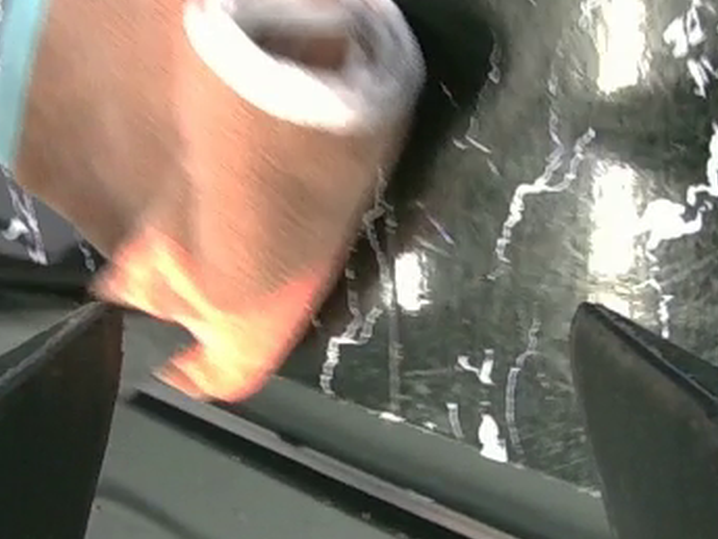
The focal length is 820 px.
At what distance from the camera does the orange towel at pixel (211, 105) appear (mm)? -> 180 mm
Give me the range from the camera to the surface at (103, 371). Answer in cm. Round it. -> 14 cm
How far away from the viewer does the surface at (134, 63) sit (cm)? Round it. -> 25 cm
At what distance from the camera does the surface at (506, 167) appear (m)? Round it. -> 0.20 m
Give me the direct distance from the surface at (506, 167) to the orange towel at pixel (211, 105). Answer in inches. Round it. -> 3 in
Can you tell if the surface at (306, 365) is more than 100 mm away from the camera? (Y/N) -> Y
